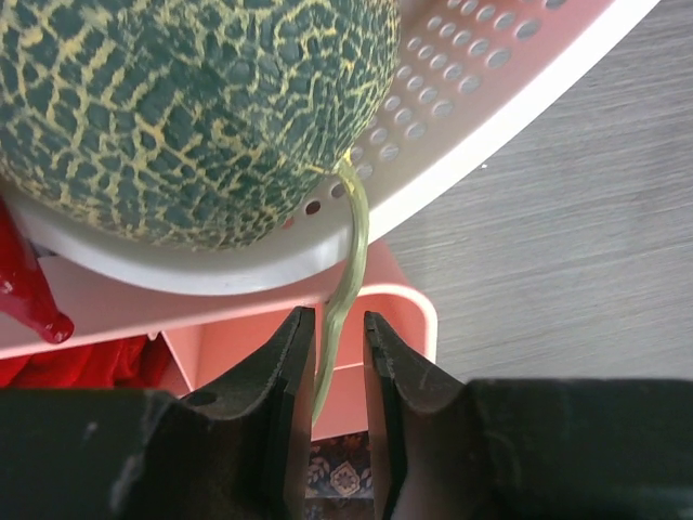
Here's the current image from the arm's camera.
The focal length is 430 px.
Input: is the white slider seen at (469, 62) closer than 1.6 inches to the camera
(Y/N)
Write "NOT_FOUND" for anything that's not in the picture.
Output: NOT_FOUND
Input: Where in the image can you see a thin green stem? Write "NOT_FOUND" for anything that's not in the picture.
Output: (356, 257)
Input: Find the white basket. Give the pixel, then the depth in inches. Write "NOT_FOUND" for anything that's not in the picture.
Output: (509, 98), 5.1 inches
